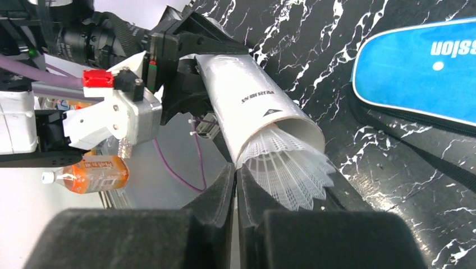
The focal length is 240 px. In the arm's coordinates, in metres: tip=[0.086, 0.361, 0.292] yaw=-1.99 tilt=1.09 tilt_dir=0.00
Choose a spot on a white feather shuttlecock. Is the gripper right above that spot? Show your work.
White feather shuttlecock: at (289, 168)
Spot straight below the gripper: (268, 167)
Error right in the image ~ 0.013 m
Error up in the image ~ -0.001 m
Image right, in the arm's axes = (cos(yaw), sin(yaw)) = (cos(-1.99), sin(-1.99)) = (-0.407, -0.913)
Image up, in the arm's axes = (-sin(yaw), cos(yaw)) = (0.913, -0.407)
Move = error right * image right + error up * image up = 0.013 * (-0.407, -0.913) + (-0.001) * (0.913, -0.407) = (-0.006, -0.011) m
Goal = tip + move = (0.086, 0.361) + (-0.006, -0.011) = (0.080, 0.350) m
Length of the move = sqrt((-0.006)**2 + (-0.011)**2) = 0.013 m
Lined up (within 0.02 m)? 0.013 < 0.02, so yes
